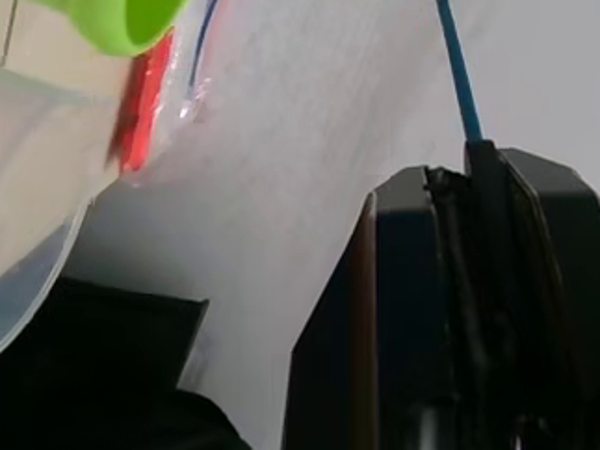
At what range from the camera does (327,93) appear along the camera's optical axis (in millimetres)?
812

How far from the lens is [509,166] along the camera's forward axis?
7.8cm

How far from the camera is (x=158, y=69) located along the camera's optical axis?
2.153ft

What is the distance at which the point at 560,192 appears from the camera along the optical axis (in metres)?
0.072

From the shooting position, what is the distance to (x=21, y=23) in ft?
1.380

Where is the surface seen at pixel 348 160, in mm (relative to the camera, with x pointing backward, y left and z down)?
(-840, -57, -75)

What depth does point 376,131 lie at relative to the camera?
81.7cm

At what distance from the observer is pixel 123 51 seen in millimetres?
321

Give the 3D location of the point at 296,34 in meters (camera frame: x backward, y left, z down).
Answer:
(-0.788, 0.003, -0.207)

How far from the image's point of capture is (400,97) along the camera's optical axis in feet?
2.597

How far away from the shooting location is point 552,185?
0.240ft
